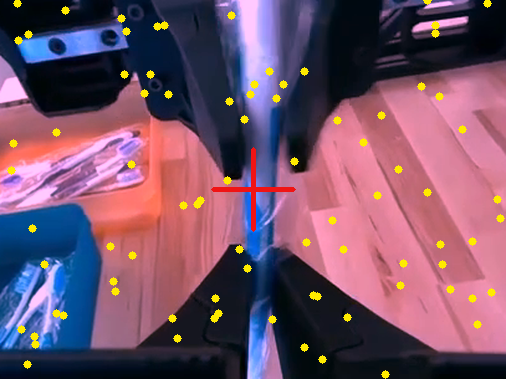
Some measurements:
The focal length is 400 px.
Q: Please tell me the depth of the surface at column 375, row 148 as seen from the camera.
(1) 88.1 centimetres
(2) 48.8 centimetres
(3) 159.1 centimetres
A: 2
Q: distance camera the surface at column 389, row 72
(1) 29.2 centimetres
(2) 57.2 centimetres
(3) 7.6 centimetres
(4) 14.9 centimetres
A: 2
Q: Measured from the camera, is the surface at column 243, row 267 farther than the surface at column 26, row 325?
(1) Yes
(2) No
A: 2
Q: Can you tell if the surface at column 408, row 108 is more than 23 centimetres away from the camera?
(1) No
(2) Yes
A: 2
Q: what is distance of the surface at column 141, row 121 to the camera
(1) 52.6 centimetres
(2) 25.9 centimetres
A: 1
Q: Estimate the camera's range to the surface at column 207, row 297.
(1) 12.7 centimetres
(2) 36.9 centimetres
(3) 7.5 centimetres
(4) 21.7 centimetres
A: 3
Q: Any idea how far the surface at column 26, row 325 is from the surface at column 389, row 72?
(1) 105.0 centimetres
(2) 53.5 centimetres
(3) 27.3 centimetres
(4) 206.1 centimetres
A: 2
